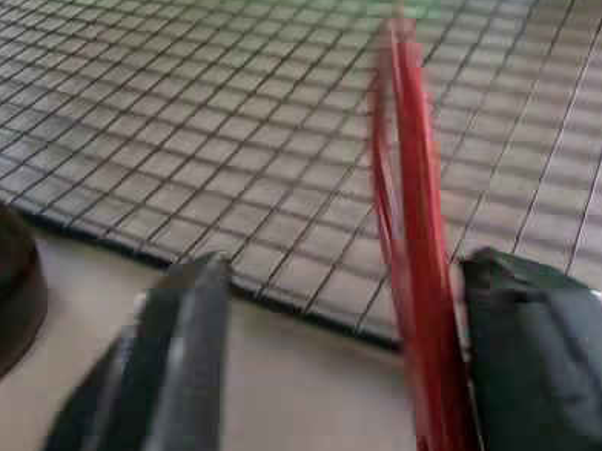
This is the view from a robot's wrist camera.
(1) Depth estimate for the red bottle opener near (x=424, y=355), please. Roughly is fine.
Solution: 8 cm.
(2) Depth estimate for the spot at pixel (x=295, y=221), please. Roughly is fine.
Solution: 17 cm.
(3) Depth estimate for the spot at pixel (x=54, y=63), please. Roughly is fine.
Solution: 25 cm.
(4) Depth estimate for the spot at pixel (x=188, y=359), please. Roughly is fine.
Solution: 7 cm.
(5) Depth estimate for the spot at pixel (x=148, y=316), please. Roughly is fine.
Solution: 8 cm.
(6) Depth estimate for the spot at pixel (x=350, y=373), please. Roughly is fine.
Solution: 13 cm.
